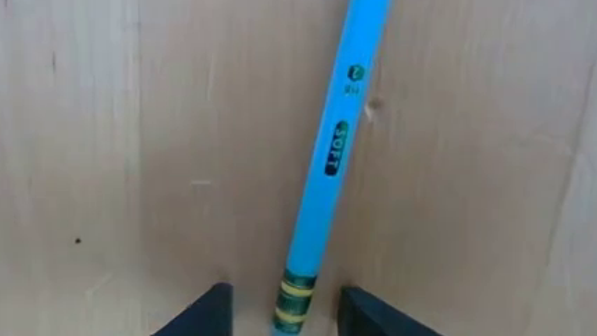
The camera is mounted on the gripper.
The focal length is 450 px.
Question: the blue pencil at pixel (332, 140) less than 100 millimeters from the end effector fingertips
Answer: yes

